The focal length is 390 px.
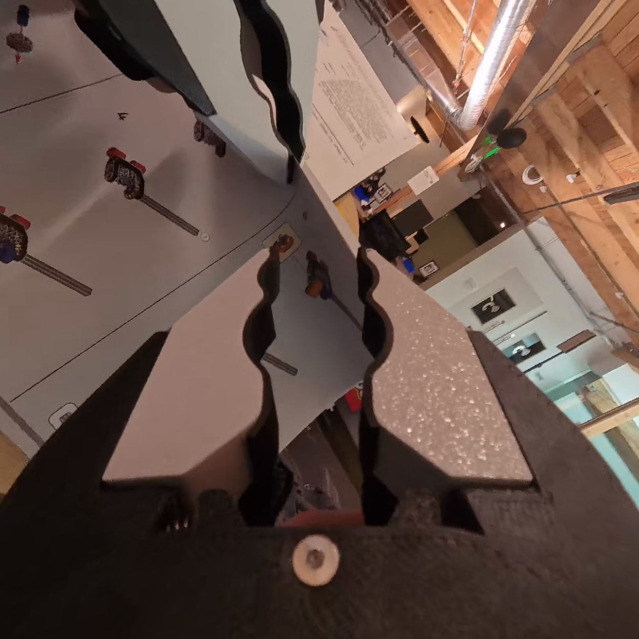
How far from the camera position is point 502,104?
148.53 inches

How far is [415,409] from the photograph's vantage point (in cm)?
7.6

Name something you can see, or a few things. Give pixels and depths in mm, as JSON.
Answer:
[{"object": "lifted page", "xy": [353, 107], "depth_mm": 291}]

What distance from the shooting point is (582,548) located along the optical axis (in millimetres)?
57

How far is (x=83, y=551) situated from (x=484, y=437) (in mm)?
64

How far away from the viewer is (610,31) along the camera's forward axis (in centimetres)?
327.7

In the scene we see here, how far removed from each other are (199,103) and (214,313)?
0.265ft

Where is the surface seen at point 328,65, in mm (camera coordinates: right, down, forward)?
(7, -198, 289)

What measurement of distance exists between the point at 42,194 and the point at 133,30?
0.303 ft

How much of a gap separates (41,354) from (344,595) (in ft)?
0.523

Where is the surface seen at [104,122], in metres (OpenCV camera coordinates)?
(-0.102, -0.094, 0.178)

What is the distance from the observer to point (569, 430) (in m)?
0.072

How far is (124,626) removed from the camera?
0.047m

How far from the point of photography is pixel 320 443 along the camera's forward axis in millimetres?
355

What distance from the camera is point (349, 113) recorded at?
282 mm
